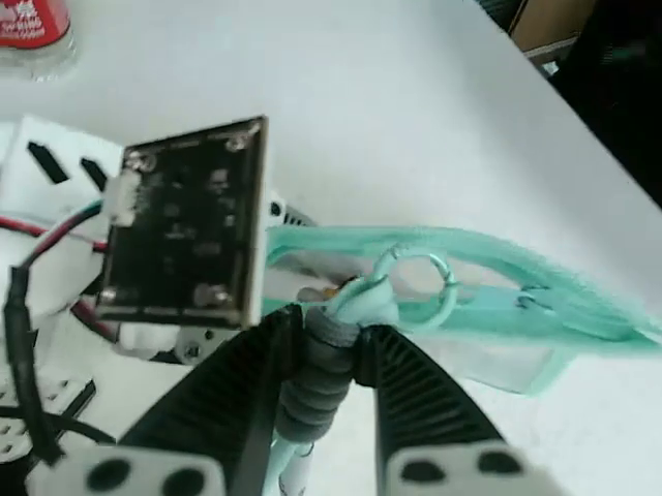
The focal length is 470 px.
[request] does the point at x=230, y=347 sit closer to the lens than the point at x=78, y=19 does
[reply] yes
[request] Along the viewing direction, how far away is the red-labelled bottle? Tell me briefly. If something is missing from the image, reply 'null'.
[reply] The red-labelled bottle sits about 36.4 cm away.
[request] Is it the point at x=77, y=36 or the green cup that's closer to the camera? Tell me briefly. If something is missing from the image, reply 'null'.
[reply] null
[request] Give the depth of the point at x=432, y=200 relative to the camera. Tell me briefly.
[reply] Looks like 44.5 cm.
